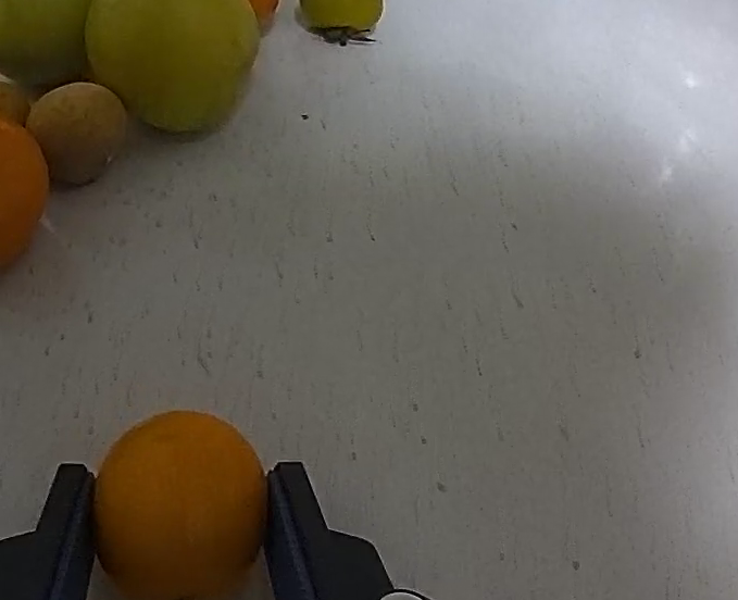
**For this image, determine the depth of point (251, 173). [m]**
around 0.187 m

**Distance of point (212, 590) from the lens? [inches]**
around 4.0 in

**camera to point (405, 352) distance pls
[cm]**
around 16.2 cm

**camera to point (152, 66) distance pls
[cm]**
around 16.2 cm

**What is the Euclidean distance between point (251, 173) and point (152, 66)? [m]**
around 0.042 m

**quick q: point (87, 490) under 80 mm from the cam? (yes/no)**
no

